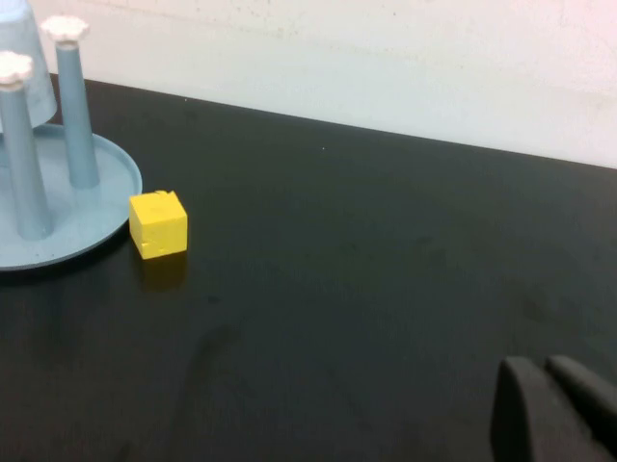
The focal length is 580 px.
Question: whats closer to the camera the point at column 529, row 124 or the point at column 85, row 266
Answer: point at column 85, row 266

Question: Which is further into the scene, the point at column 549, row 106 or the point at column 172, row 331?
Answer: point at column 549, row 106

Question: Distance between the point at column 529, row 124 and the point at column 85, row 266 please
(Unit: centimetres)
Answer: 40.4

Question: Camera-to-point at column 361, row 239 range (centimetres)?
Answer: 42.6

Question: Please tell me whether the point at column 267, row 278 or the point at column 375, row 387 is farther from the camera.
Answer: point at column 267, row 278

